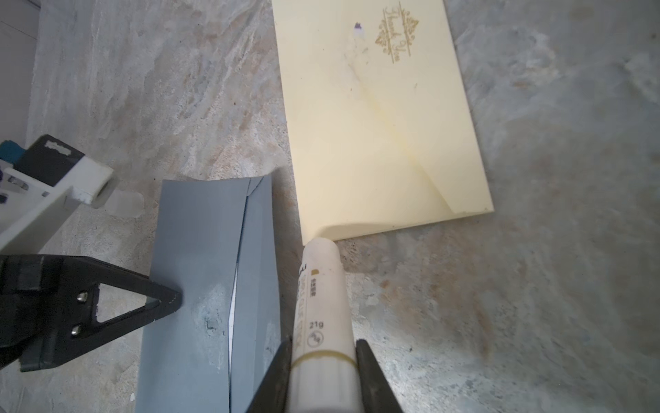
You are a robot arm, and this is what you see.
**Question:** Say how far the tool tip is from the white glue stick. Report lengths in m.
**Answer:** approximately 0.026 meters

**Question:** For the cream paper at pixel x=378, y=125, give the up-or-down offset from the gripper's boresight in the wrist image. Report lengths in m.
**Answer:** up by 0.073 meters

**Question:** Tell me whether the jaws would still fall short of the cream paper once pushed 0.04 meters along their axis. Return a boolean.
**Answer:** true

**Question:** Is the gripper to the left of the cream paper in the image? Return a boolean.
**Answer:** true

